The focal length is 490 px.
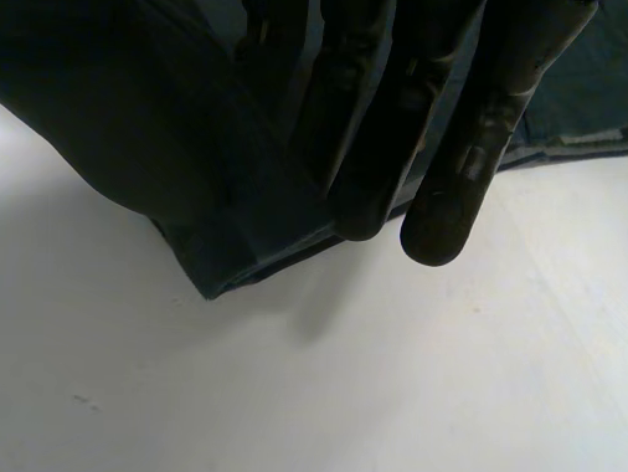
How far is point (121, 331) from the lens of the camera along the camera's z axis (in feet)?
0.44

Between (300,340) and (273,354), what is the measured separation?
0.036ft

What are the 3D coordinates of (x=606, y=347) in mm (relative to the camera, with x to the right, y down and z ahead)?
(139, 53, 240)

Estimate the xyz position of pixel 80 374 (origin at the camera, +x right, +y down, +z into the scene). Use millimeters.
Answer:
(-62, 37, 124)

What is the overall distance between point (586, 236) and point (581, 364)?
0.07 meters

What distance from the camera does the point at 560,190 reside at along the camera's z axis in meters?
0.27

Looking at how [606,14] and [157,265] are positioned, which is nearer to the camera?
[157,265]

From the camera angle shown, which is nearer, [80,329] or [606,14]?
[80,329]

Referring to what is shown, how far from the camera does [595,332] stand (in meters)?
0.24

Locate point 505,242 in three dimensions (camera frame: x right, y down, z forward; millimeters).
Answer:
(88, 3, 231)

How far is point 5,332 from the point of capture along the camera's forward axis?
0.12 m

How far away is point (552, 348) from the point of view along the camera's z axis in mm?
220

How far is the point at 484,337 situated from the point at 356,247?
0.07 m

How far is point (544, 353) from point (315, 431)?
0.391 feet

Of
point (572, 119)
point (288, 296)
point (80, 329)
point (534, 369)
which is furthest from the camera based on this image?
point (572, 119)

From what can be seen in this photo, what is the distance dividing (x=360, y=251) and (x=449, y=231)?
6.9cm

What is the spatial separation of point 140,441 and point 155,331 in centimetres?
3.0

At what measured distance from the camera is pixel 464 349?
0.637 feet

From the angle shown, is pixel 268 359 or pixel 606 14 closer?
pixel 268 359

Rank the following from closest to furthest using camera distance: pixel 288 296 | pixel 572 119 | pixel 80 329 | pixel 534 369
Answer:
pixel 80 329, pixel 288 296, pixel 534 369, pixel 572 119

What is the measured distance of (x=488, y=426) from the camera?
0.612ft

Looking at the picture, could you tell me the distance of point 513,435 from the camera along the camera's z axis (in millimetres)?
191

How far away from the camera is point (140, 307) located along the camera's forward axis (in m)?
0.14
